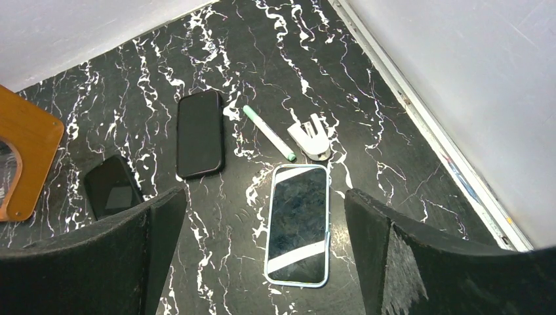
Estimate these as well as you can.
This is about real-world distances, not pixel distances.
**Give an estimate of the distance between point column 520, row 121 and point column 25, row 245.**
26.7 inches

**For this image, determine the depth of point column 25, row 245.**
17.5 inches

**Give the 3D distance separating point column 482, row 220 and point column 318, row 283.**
7.9 inches

